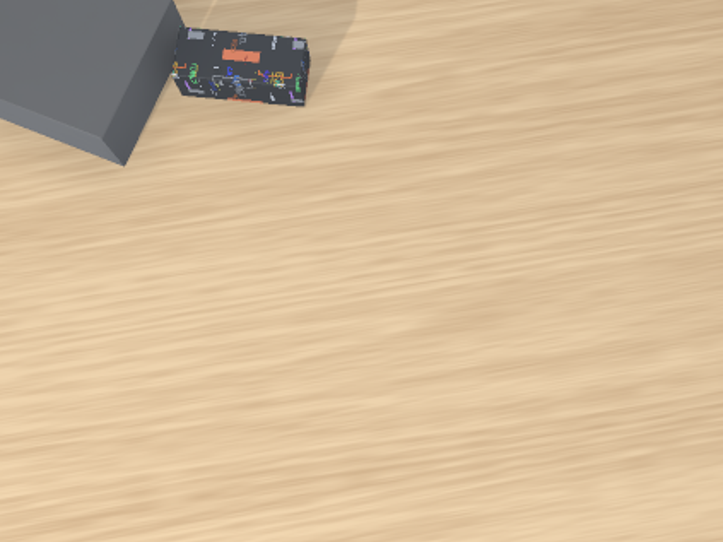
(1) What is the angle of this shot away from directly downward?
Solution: approx. 12°
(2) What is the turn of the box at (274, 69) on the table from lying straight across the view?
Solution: approx. 6°
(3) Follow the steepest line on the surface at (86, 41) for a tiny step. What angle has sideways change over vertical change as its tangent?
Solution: approx. 90°
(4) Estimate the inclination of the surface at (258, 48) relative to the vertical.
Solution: approx. 90°
